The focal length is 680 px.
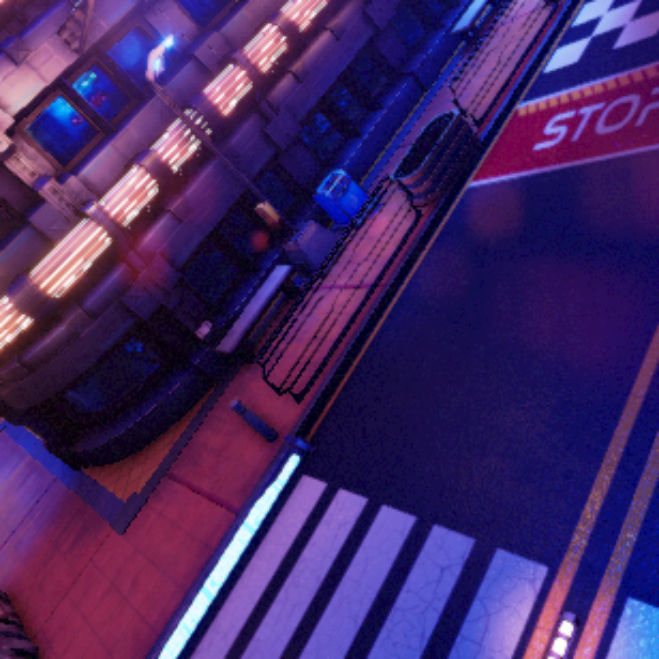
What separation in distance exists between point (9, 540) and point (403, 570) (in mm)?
12912

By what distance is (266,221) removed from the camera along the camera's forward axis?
51.2 ft

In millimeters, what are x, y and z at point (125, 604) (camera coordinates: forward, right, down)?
(12486, -3545, 4612)

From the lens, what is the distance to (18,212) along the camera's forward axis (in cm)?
1379

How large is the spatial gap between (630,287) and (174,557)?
339 inches

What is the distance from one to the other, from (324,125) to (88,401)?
30.7 feet

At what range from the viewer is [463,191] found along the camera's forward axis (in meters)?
14.4

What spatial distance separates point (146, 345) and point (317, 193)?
5321mm

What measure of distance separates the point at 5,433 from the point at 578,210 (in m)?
21.8

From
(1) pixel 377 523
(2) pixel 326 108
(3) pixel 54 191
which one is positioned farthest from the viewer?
(2) pixel 326 108

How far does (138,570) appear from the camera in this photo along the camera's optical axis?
12.9 metres

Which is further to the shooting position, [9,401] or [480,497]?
[9,401]

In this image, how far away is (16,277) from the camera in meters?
13.7

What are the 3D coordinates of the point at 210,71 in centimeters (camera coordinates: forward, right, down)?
(1544, -283, -615)

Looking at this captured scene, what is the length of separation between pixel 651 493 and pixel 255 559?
609cm

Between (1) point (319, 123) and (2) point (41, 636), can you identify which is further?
(1) point (319, 123)

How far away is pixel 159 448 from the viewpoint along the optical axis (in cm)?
1566

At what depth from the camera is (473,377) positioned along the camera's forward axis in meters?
10.4

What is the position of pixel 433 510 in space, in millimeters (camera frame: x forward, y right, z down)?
(9363, 1326, 2262)

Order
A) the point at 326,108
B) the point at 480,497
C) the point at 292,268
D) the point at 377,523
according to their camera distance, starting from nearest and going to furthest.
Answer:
the point at 480,497 < the point at 377,523 < the point at 292,268 < the point at 326,108

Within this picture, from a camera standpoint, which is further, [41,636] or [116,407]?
[116,407]

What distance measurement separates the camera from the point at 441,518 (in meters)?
9.17

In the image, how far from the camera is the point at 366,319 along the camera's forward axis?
13.2 metres
